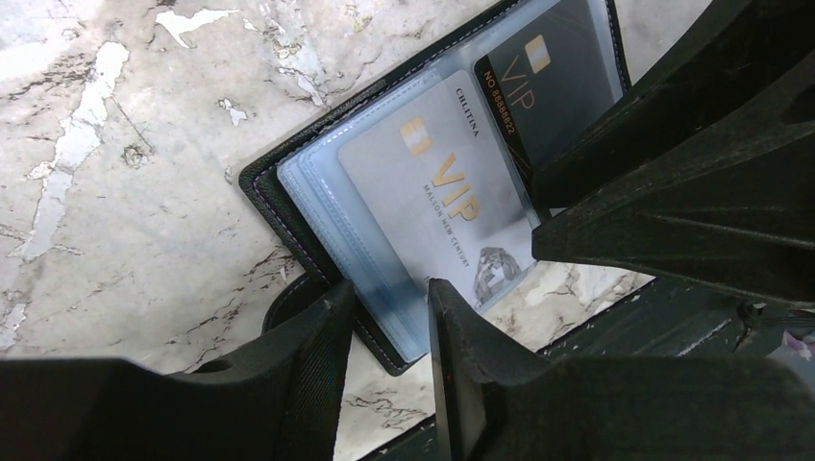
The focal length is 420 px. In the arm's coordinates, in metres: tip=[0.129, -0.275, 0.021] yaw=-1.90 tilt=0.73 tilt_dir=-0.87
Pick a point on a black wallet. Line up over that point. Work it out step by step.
Black wallet: pixel (261, 186)
Going straight down, the gripper lands at: (387, 284)
Gap right in the image: about -0.039 m
Gap up in the image: about 0.038 m
Image right, in the arm's axes = (cos(yaw), sin(yaw)) = (cos(-1.90), sin(-1.90)) = (-0.323, -0.946)
Image up, in the arm's axes = (-sin(yaw), cos(yaw)) = (0.946, -0.323)
Move = gap right * image right + gap up * image up = -0.039 * (-0.323, -0.946) + 0.038 * (0.946, -0.323) = (0.049, 0.025) m
New position = tip + move = (0.129, -0.275) + (0.049, 0.025) = (0.178, -0.250) m
Distance to move = sqrt(0.049^2 + 0.025^2) = 0.055 m
Already lined up (within 0.02 m)? 0.055 >= 0.02, so no
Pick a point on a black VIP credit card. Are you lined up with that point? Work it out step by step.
Black VIP credit card: pixel (541, 76)
Going straight down, the gripper lands at: (387, 284)
Gap right in the image: about 0.063 m
Gap up in the image: about 0.074 m
Image right, in the arm's axes = (cos(yaw), sin(yaw)) = (cos(-1.90), sin(-1.90)) = (-0.323, -0.946)
Image up, in the arm's axes = (-sin(yaw), cos(yaw)) = (0.946, -0.323)
Move = gap right * image right + gap up * image up = 0.063 * (-0.323, -0.946) + 0.074 * (0.946, -0.323) = (0.050, -0.083) m
New position = tip + move = (0.129, -0.275) + (0.050, -0.083) = (0.179, -0.358) m
Distance to move = sqrt(0.050^2 + (-0.083)^2) = 0.097 m
Lined up (within 0.02 m)? 0.097 >= 0.02, so no
